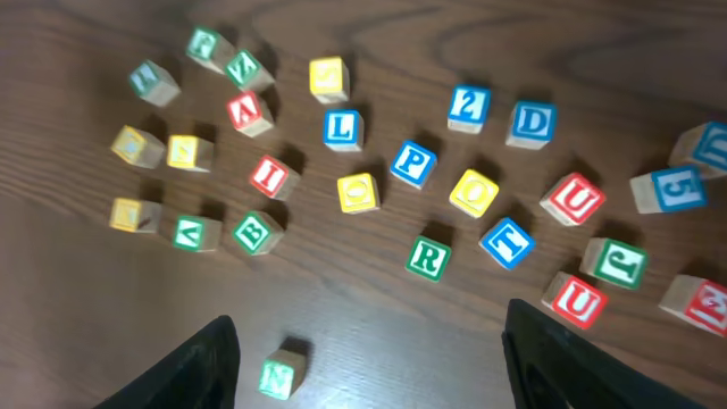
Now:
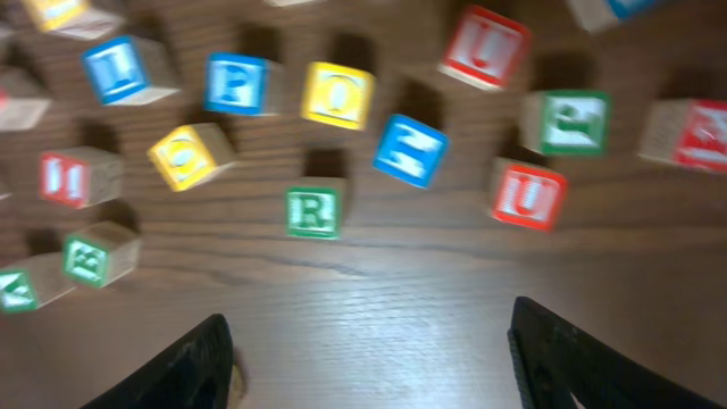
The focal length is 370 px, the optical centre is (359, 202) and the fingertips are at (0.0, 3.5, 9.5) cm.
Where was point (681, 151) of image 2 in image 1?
[691, 310]
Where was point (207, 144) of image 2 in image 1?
[373, 190]
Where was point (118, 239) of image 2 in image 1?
[275, 227]
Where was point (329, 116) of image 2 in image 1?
[464, 203]
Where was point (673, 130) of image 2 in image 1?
[688, 294]
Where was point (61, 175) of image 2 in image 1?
[268, 173]
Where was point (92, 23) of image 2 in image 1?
[334, 96]
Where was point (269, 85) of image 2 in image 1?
[430, 171]
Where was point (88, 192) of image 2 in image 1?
[277, 189]
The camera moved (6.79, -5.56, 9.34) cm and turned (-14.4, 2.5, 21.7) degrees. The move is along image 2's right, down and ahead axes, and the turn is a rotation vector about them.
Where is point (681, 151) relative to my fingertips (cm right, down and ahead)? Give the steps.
Match in image 1: (691, 310)
Lens distortion: small
Without the rotation = (691, 310) rotated by (14.4, -2.5, -21.7) degrees = (662, 93)
Shift in y = 93 - 151 = -58 px
Pixels from centre = 93 - 202 = -109 px
Depth = (focal length * move down - pixels from centre * move ahead) / shift = (370 * (-5.56) - (-109) * 9.34) / (-58) = (-2057.2 - (-1018.06)) / (-58) = -1039.14 / (-58) = 17.9 cm
Right of the camera: about 15.8 cm
Down from the camera: about -2.5 cm
Offset = (right, down, depth) - fingertips = (15.8, -2.5, 17.9) - (0.0, 3.5, 9.5) = (15.8, -6.0, 8.4) cm
Would the fingertips close on that exact spot? no
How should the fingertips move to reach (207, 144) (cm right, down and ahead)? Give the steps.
Match in image 1: (373, 190)
Lens distortion: small
Without the rotation = (373, 190) rotated by (14.4, -2.5, -21.7) degrees = (334, 95)
Shift in x = 334 - 207 = 127 px
Pixels from centre = 334 - 359 = -25 px
Depth = (focal length * move right - pixels from centre * move ahead) / shift = (370 * 6.79 - (-25) * 9.34) / 127 = (2512.3 - (-233.5)) / 127 = 2745.8 / 127 = 21.6 cm
Right of the camera = (x - centre x) * depth / focal length = (207 - 359) * 21.6 / 370 = -8.9 cm
Down from the camera = (y - centre y) * depth / focal length = (144 - 202) * 21.6 / 370 = -3.4 cm
Offset = (right, down, depth) - fingertips = (-8.9, -3.4, 21.6) - (0.0, 3.5, 9.5) = (-8.9, -6.9, 12.1) cm
Would the fingertips close on that exact spot? no
